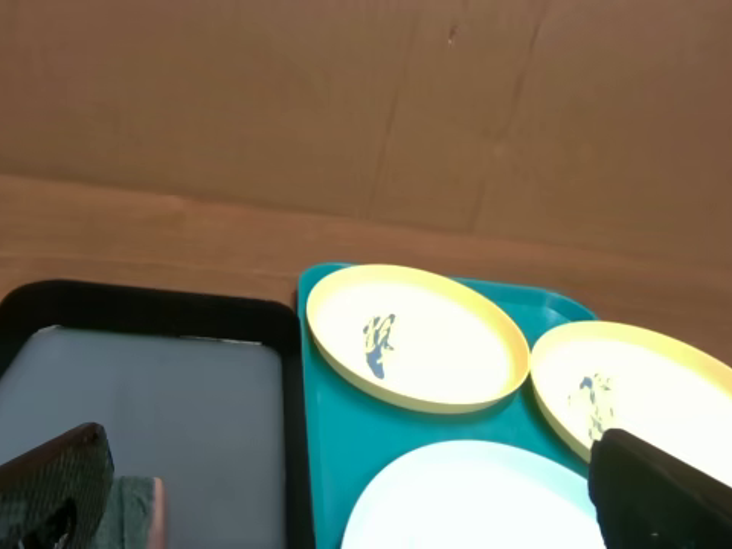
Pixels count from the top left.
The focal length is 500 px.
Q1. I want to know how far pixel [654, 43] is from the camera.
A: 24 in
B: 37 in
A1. A

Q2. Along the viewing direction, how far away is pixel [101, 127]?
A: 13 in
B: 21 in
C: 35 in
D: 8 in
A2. B

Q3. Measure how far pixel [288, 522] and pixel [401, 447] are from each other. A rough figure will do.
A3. 4 in

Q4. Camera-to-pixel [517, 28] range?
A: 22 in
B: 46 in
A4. A

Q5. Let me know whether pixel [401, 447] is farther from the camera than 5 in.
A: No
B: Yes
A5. B

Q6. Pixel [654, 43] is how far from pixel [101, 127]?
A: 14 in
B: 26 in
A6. B

